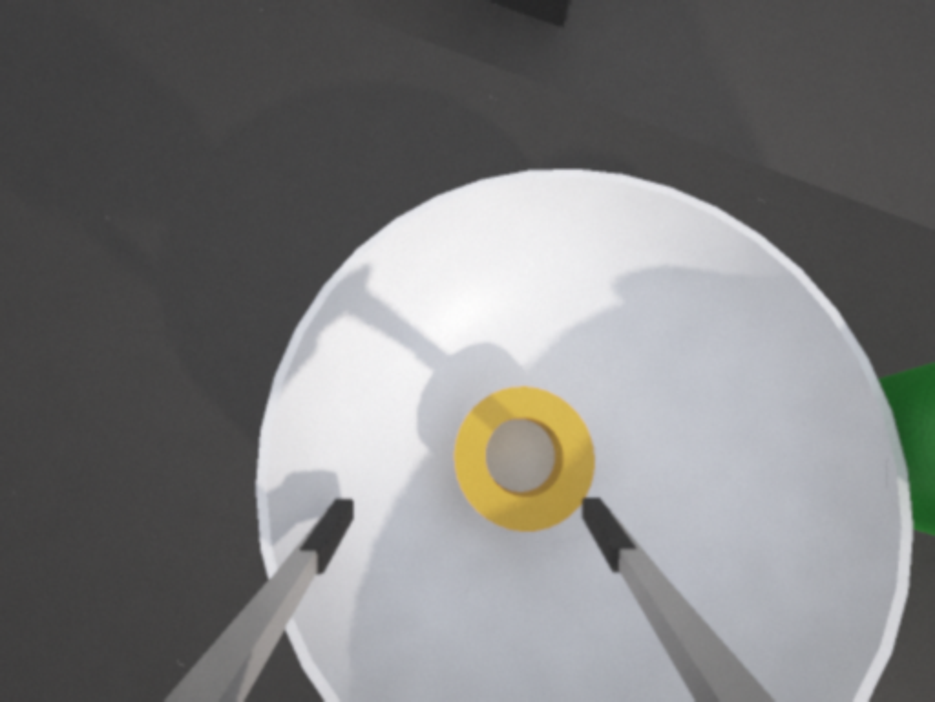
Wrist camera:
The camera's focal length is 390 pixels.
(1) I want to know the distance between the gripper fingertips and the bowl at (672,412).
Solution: approx 10.3 cm
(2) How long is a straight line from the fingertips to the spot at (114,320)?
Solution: Around 20.4 cm, I'd say.
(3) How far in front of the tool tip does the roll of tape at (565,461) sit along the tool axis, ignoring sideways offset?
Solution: 1.8 cm along the approach axis.
